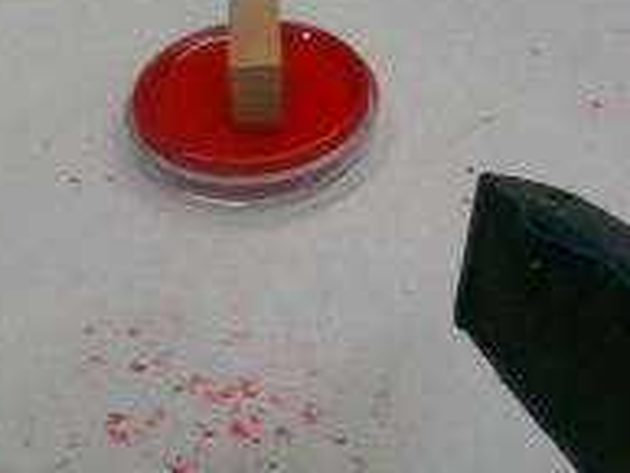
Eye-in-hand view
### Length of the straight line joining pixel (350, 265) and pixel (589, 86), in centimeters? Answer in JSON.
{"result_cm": 11.1}

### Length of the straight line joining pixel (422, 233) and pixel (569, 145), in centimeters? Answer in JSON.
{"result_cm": 6.0}

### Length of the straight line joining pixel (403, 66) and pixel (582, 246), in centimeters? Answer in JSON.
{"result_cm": 18.4}

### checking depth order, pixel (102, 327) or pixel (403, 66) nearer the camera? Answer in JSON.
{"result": "pixel (102, 327)"}

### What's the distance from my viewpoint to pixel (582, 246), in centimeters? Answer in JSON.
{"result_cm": 9.1}

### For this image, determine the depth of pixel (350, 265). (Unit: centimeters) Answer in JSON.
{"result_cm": 20.2}

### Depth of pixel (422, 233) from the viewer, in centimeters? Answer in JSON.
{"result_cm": 21.1}

